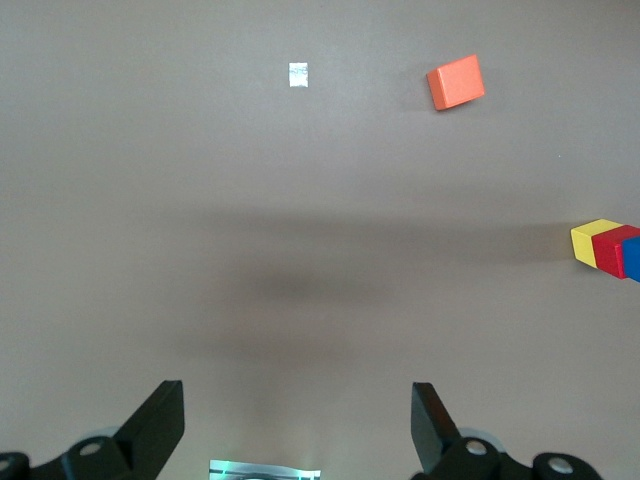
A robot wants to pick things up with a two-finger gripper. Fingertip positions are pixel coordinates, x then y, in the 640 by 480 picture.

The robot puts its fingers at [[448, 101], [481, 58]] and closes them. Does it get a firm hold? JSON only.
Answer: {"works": false, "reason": "finger_hits_object"}

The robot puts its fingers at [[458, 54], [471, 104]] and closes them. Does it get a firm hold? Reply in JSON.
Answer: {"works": true}

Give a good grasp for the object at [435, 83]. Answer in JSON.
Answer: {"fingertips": [[447, 57], [456, 111]]}

